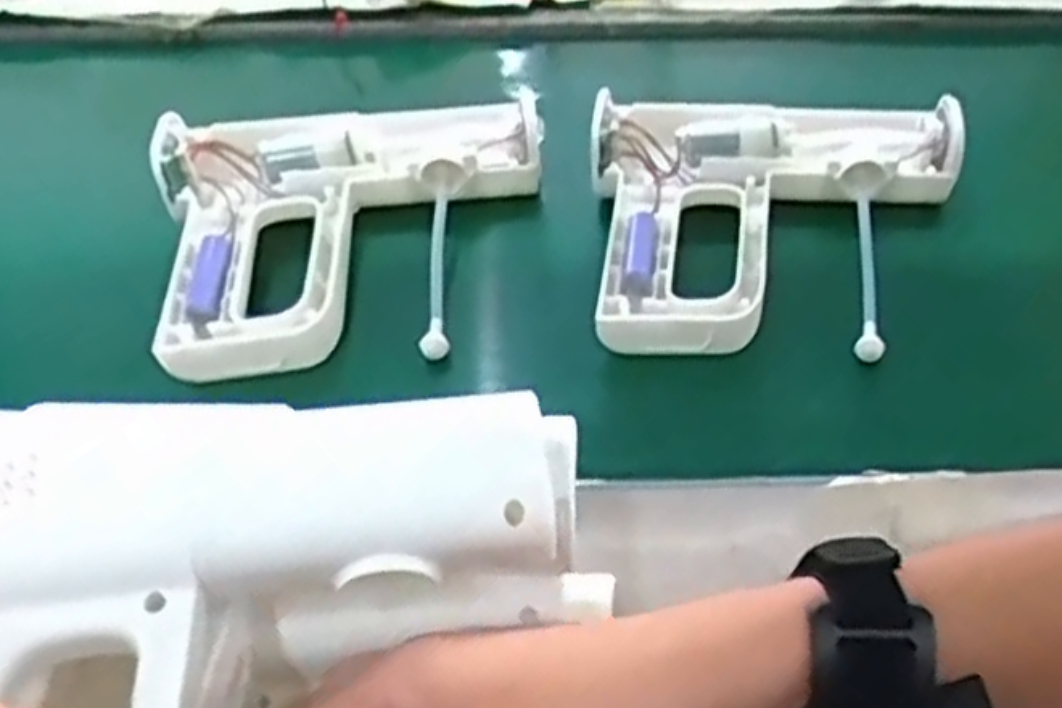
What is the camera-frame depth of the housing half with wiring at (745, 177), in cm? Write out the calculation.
Edges: (591, 174), (960, 174)
Actual size parallel to the image plane: about 20.9 cm
Size in pixels = 960 - 591 = 369 px
Focal length: about 1060 px
Distance from the camera = focal length * actual size / size in pixels = 1060 * 20.9 / 369 = 60.0 cm
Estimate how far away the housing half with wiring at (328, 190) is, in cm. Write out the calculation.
Edges: (153, 180), (540, 180)
Actual size parallel to the image plane: about 21.4 cm
Size in pixels = 540 - 153 = 387 px
Distance from the camera = focal length * actual size / size in pixels = 1060 * 21.4 / 387 = 58.6 cm
